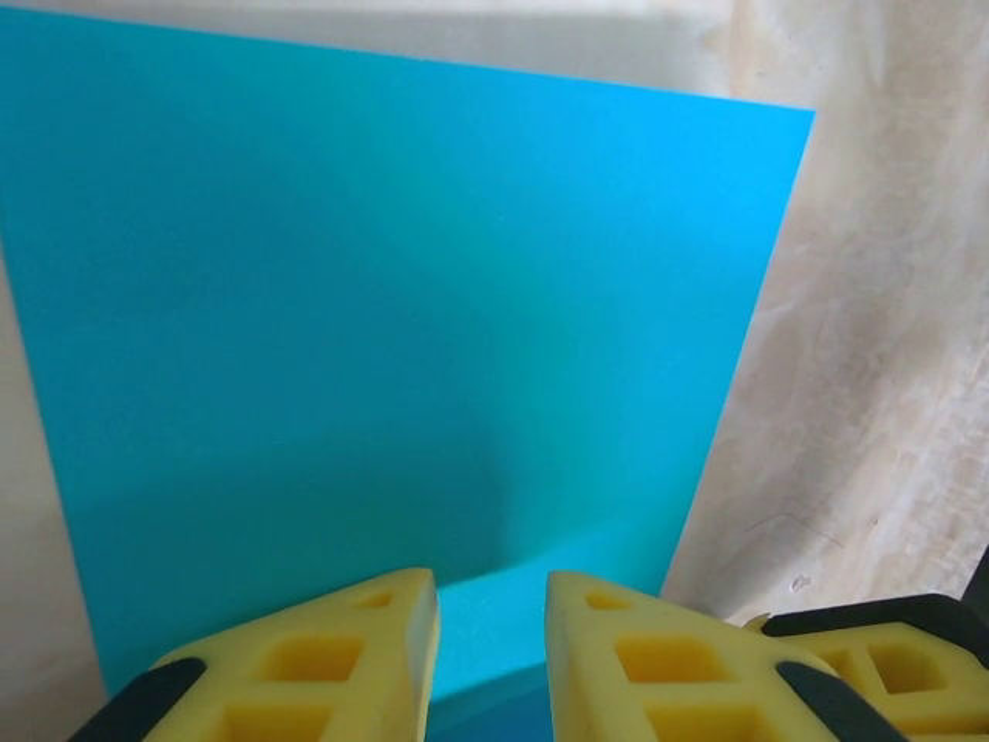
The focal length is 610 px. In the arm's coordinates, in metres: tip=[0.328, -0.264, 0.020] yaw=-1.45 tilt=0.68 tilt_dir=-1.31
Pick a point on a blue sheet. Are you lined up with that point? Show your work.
Blue sheet: at (365, 316)
Going straight down, the gripper lands at: (465, 577)
Error right in the image ≈ -0.015 m
Error up in the image ≈ 0.046 m
Image right, in the arm's axes = (cos(yaw), sin(yaw)) = (cos(-1.45), sin(-1.45)) = (0.121, -0.993)
Image up, in the arm's axes = (-sin(yaw), cos(yaw)) = (0.993, 0.121)
Move = error right × image right + error up × image up = -0.015 × (0.121, -0.993) + 0.046 × (0.993, 0.121) = (0.044, 0.020) m
Goal = tip + move = (0.328, -0.264) + (0.044, 0.020) = (0.372, -0.244) m
Length of the move = √(0.044² + 0.020²) = 0.048 m
Lined up (within 0.02 m)? 0.048 ≥ 0.02, so no
